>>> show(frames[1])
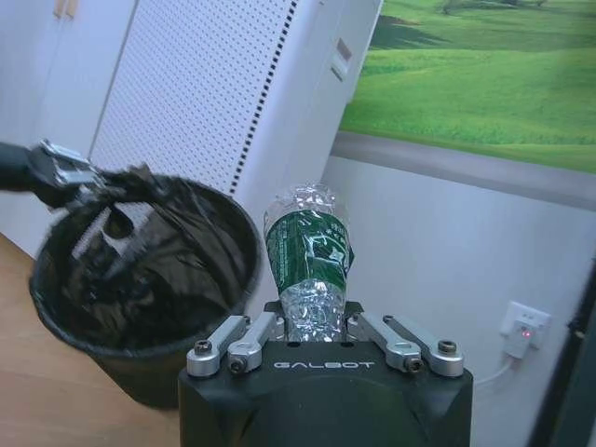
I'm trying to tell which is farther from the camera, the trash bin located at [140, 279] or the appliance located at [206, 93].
The appliance
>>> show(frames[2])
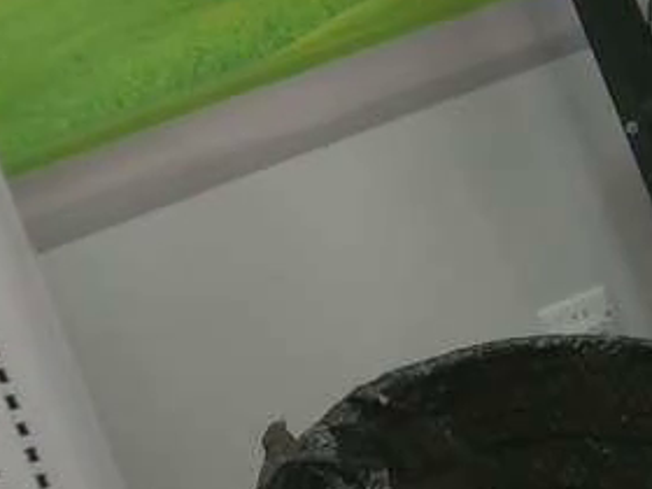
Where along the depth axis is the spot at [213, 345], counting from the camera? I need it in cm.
96.9 cm
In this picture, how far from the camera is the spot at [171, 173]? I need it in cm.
99.3 cm
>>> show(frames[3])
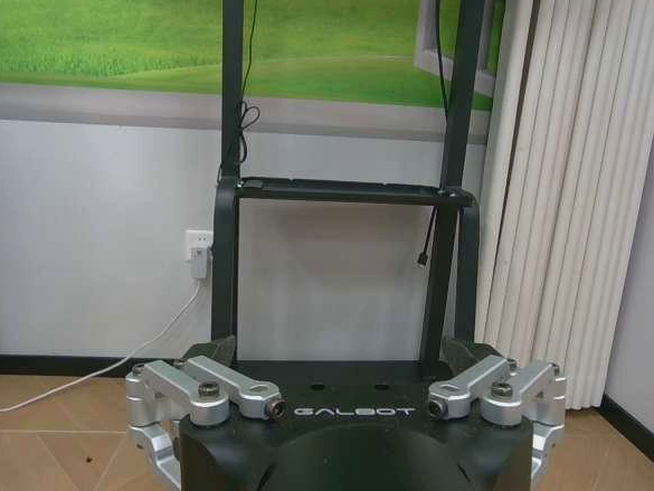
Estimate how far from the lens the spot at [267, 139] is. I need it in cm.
109.6 cm
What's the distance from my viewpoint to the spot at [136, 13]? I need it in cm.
100.0 cm
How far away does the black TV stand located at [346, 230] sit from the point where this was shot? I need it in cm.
116.6 cm
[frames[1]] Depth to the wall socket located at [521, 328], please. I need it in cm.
83.7 cm
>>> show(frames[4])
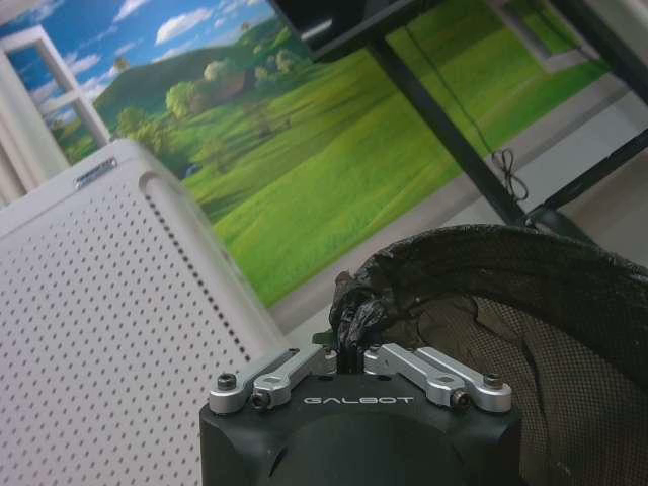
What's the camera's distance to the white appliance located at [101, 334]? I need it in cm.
54.5 cm
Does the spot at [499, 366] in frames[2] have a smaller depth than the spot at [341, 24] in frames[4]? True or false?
True
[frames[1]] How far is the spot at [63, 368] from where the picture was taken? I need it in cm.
78.2 cm
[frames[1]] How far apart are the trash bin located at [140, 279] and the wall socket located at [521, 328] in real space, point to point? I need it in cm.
83.3 cm
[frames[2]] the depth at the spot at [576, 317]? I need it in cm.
104.1 cm
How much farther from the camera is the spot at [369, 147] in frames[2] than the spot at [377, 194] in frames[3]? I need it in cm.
19.2 cm
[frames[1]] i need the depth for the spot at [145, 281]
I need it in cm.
46.2 cm
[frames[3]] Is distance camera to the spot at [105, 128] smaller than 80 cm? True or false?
False
